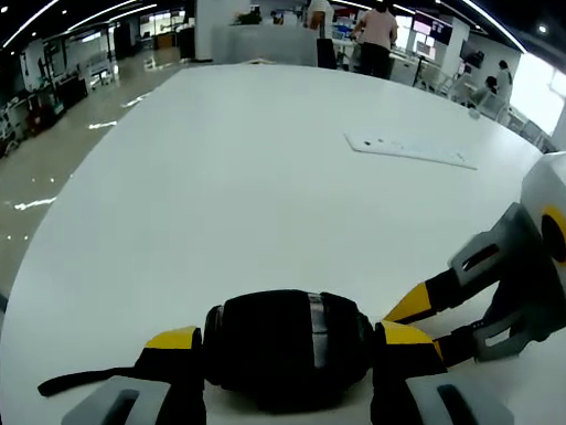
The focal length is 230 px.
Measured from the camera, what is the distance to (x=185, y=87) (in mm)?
504

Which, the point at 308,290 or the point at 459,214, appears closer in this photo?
the point at 308,290

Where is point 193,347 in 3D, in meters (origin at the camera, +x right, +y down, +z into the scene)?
(-0.039, 0.057, 0.082)

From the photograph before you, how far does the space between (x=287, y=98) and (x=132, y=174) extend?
1.122 feet

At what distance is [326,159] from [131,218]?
0.825ft

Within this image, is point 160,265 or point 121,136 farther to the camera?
point 121,136

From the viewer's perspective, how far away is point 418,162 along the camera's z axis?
0.331 metres

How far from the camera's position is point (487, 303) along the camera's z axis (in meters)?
0.165

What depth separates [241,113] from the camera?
39.2cm

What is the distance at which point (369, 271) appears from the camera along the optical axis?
19.3 cm

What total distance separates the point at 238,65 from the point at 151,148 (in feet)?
1.824

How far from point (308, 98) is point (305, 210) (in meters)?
0.340

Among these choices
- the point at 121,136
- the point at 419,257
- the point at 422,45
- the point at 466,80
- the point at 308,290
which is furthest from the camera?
the point at 422,45

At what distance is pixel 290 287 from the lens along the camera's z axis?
0.180 m

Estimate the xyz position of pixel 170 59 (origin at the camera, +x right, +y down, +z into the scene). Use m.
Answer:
(-2.518, -3.327, 3.863)

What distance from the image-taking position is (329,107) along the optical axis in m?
0.442

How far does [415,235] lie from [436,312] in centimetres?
11.6

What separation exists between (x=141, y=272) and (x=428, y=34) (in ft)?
13.815

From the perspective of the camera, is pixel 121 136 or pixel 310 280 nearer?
pixel 310 280

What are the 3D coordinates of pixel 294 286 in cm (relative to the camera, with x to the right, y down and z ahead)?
(0.8, 6.0, 18.1)

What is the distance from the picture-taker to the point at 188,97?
1.473ft

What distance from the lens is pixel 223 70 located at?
63.4 centimetres

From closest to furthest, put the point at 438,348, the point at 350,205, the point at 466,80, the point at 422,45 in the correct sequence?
the point at 438,348 → the point at 350,205 → the point at 466,80 → the point at 422,45
